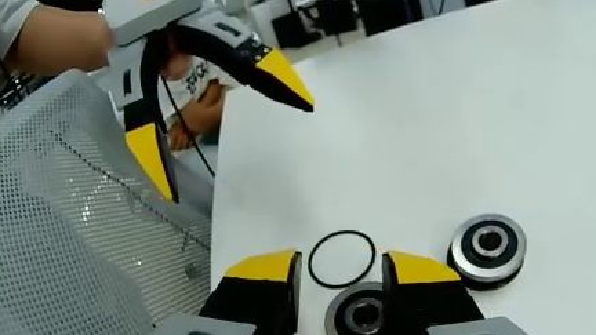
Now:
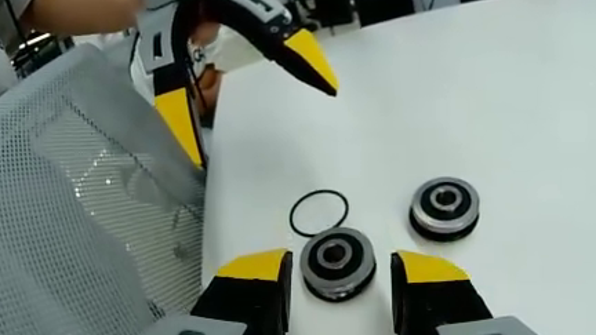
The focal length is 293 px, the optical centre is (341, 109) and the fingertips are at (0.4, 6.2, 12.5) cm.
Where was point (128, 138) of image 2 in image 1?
[119, 170]
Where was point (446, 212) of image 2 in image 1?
[491, 259]
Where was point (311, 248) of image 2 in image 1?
[337, 307]
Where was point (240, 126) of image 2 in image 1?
[241, 147]
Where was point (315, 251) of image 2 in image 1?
[342, 311]
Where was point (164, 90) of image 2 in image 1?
[134, 126]
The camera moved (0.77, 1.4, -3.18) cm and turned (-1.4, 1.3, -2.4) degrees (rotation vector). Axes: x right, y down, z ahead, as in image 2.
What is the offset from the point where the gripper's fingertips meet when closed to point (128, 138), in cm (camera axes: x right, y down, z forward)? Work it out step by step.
Match in image 1: (119, 170)
Lens distortion: too large to triangulate
Estimated depth ≈ 21.7 cm
Right of the camera ≈ -19.5 cm
Down from the camera ≈ 2.6 cm
From the fingertips = (right, down, depth) - fingertips = (-19.5, 2.6, 21.7) - (0.4, 6.2, 12.5) = (-19.9, -3.6, 9.2) cm
Would closing now pinch that exact spot? no
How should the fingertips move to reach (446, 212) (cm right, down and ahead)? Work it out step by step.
Match in image 1: (491, 259)
Lens distortion: too large to triangulate
Estimated depth ≈ 15.3 cm
Right of the camera ≈ 6.0 cm
Down from the camera ≈ 5.9 cm
From the fingertips = (right, down, depth) - fingertips = (6.0, 5.9, 15.3) - (0.4, 6.2, 12.5) = (5.6, -0.3, 2.8) cm
Would closing now pinch that exact spot? no
